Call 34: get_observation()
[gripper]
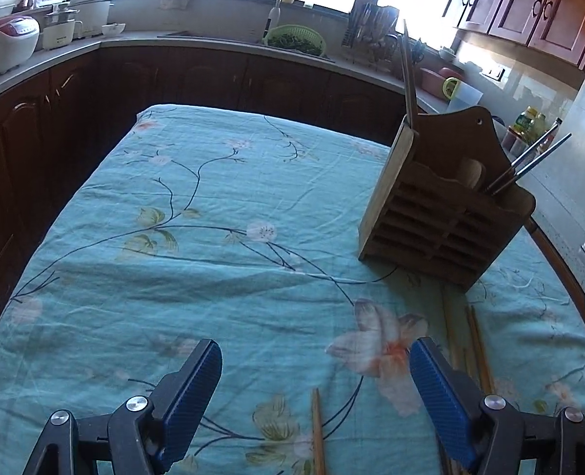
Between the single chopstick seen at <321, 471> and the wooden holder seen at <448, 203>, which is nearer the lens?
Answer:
single chopstick
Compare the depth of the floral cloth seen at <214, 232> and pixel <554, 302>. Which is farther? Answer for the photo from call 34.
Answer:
pixel <554, 302>
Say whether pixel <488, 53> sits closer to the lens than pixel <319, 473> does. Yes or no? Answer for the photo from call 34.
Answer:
no
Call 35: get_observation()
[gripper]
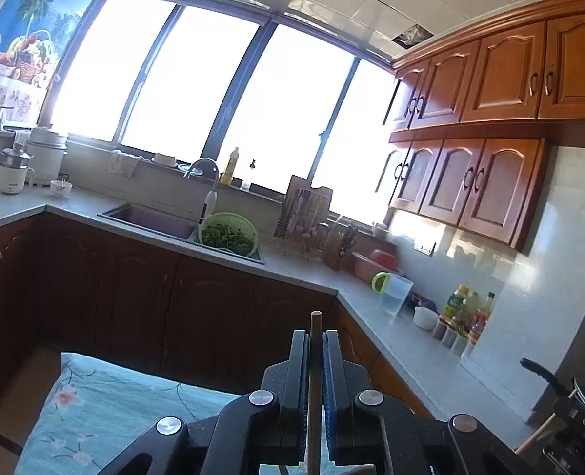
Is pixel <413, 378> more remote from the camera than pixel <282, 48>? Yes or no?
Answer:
no
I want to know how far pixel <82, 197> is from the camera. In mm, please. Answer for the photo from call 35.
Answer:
1371
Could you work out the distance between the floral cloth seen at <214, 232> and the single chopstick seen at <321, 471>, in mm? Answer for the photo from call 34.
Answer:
230
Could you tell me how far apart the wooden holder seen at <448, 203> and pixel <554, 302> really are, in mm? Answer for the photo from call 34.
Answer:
358
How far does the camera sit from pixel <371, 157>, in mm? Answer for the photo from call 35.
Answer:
1952
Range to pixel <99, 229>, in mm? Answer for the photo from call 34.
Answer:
260
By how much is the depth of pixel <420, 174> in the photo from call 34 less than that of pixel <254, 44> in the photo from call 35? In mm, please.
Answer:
1517
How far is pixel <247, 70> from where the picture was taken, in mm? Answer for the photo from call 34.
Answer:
1174
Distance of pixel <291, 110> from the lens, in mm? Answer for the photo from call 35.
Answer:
1888
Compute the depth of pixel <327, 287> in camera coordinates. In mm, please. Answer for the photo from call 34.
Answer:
278
